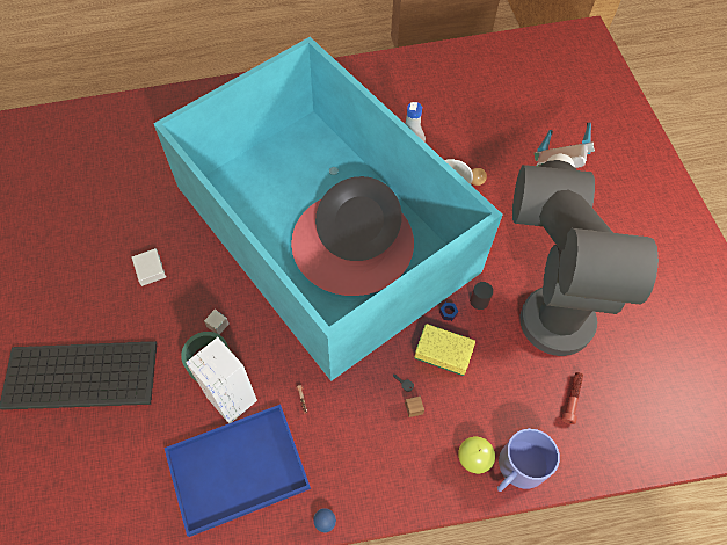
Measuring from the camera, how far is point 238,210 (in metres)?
1.485

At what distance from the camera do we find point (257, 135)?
155.4cm

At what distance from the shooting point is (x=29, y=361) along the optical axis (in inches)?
50.70

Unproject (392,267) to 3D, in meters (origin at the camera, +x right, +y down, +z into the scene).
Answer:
(0.061, -0.011, 1.407)

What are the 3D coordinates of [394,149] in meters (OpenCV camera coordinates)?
(0.065, -0.260, 1.395)

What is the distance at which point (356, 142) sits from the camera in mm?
1529

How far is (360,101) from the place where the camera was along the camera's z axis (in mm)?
1401

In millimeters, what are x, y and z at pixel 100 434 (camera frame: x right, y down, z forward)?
(-507, 312, 1235)

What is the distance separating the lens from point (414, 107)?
1338mm

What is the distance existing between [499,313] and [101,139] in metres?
1.035

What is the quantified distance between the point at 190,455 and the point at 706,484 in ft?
4.534

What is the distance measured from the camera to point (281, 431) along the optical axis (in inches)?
48.95

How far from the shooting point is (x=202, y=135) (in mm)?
1427

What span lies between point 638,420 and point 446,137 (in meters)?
0.749

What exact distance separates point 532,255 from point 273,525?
766mm

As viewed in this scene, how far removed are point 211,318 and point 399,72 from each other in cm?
82.0

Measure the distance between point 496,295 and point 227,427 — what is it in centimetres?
60.9

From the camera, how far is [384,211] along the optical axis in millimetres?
1436
